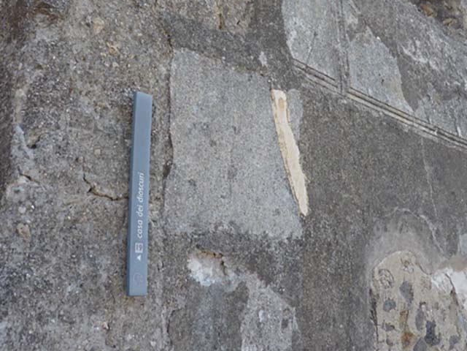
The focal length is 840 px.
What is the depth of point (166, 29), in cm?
300.3
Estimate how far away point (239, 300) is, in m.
2.892
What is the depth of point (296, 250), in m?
3.149
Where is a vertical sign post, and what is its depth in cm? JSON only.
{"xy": [138, 198], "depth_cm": 269.3}
